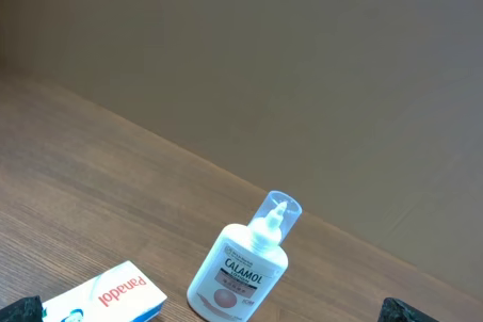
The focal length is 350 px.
Q: Estimate the distance between the camera and the white label @ 239,277. Answer in cm. Answer in a sentence.
A: Its depth is about 29.1 cm.
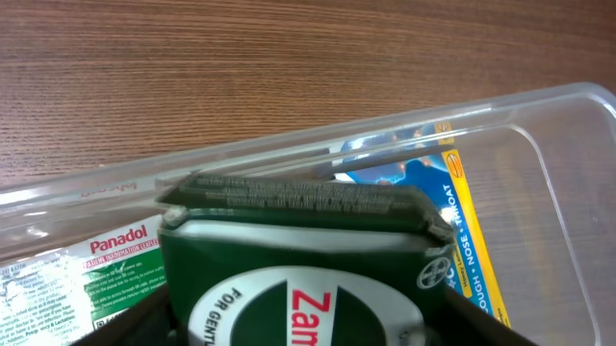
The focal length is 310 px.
Q: Estimate the distance between the camera and the box @ 531,137. Answer in cm. Answer in a sentence.
A: Its depth is about 24.2 cm.
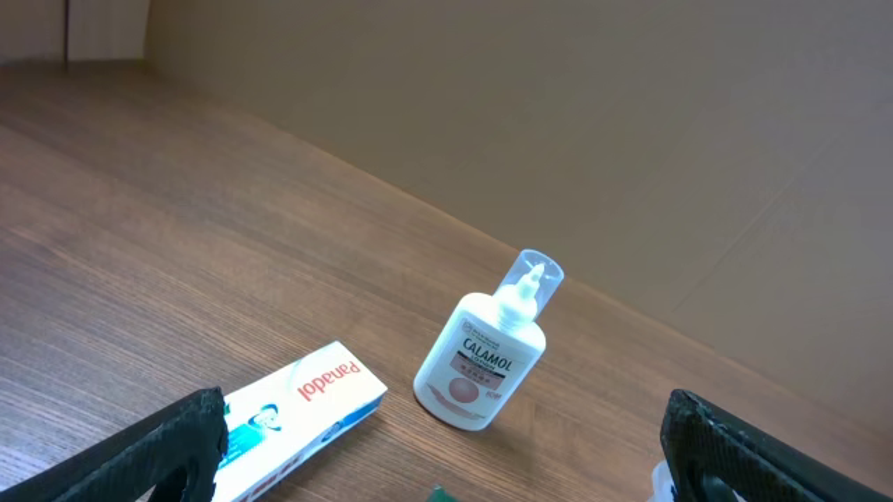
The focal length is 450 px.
Q: Estimate the distance between the camera and the white label @ 482,364. Answer in cm. Answer in a sentence.
A: Its depth is about 29.2 cm.
